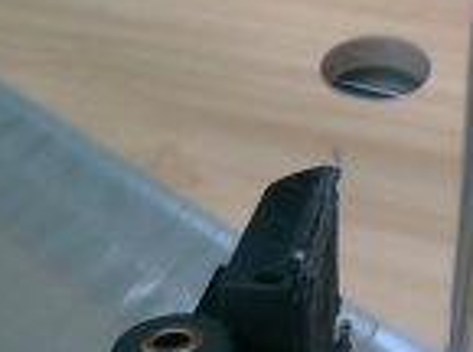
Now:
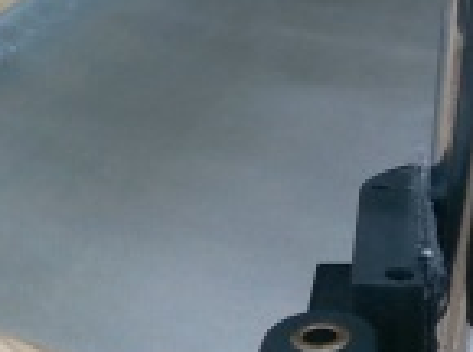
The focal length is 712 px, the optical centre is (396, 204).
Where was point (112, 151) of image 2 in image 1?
out of view
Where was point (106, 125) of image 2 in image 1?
out of view
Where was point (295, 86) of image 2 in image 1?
out of view
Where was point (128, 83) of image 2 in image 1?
out of view
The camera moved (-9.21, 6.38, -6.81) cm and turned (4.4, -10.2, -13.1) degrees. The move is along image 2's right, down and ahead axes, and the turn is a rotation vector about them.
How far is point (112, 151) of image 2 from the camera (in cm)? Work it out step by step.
Match in image 1: out of view, so can't triangulate
Depth by eye ≈ 28.5 cm
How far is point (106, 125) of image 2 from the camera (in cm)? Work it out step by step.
Match in image 1: out of view, so can't triangulate
Depth by eye ≈ 29.8 cm
